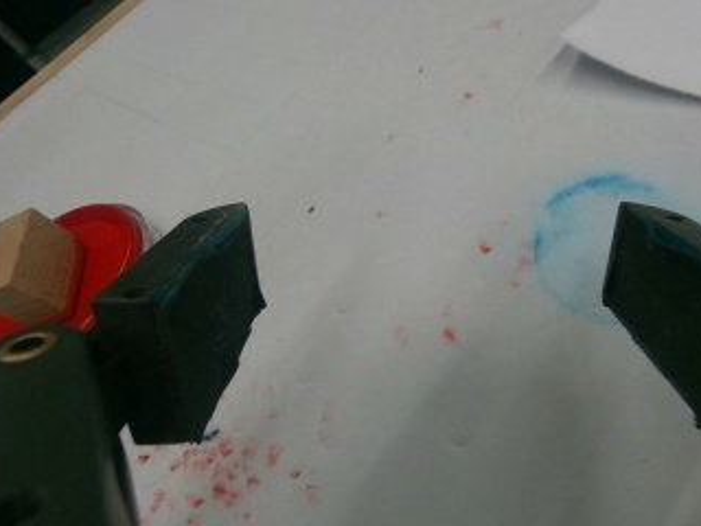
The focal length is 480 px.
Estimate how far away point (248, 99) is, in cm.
23.4
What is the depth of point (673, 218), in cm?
9.3
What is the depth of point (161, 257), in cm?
8.1
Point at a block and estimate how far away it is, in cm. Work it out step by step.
Position in the image: (29, 268)
Endpoints: (12, 318), (49, 219)
Size in the image = √((49 - 12)² + (318 - 219)²) = 106 px
Actual size ≈ 3.8 cm
Distance from the camera = focal length · actual size / size in the image = 480 · 3.8 / 106 = 17.2 cm
